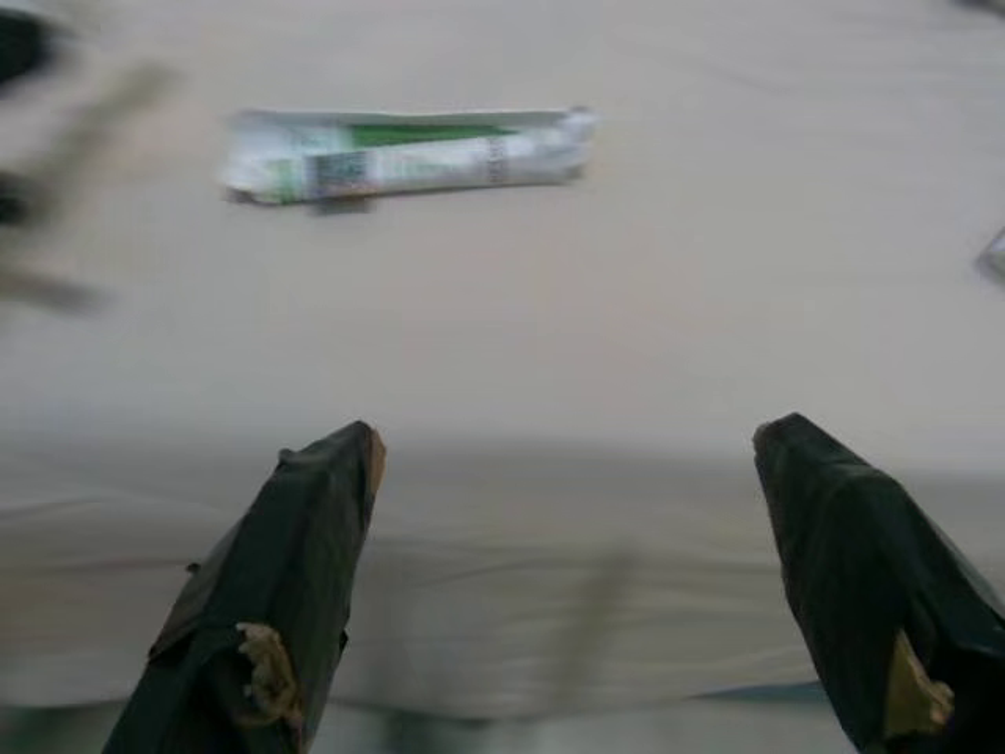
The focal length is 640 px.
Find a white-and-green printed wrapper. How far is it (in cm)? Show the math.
Pixel: (288, 157)
Edges: (228, 157), (586, 155)
Size in the image = √((586 - 228)² + (157 - 155)²) = 358 px
Physical size ≈ 14.4 cm
Depth = focal length × physical size / size in the image = 640 × 14.4 / 358 = 25.7 cm
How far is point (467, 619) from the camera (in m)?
0.253
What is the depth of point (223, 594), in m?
0.066
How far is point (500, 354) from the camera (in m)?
0.213
